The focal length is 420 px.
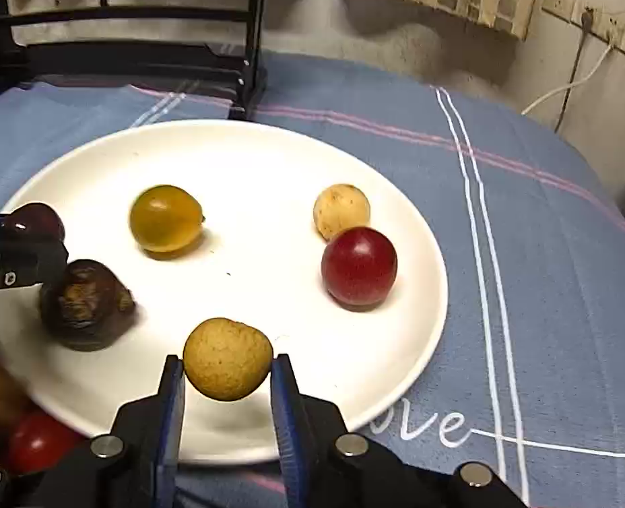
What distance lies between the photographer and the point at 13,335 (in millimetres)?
147

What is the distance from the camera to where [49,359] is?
0.16 m

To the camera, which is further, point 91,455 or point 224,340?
point 224,340

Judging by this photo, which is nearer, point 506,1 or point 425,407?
point 425,407

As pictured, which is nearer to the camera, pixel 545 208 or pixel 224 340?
pixel 224 340

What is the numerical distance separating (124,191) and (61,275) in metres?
0.13

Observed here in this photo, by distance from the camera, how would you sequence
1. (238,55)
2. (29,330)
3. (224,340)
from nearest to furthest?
(224,340), (29,330), (238,55)

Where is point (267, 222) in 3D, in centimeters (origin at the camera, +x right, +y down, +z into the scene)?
(-2.9, -2.0, 26.9)

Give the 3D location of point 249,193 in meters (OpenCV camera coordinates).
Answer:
(-0.044, -0.043, 0.287)

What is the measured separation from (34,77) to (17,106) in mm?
104

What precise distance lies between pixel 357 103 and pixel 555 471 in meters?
0.39

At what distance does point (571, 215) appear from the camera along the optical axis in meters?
0.34

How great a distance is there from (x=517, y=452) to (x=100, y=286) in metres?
0.22

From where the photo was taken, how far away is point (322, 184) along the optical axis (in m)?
0.29

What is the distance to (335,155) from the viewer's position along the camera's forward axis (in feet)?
0.97

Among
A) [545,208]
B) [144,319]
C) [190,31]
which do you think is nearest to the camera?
[144,319]

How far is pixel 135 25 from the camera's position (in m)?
0.97

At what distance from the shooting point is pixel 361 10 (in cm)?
89.3

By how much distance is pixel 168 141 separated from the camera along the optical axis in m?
0.29

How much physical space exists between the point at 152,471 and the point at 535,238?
0.32 metres

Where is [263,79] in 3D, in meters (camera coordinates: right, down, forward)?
(-0.049, -0.196, 0.435)

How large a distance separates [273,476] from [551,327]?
0.643 feet

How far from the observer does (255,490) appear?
14.6 cm
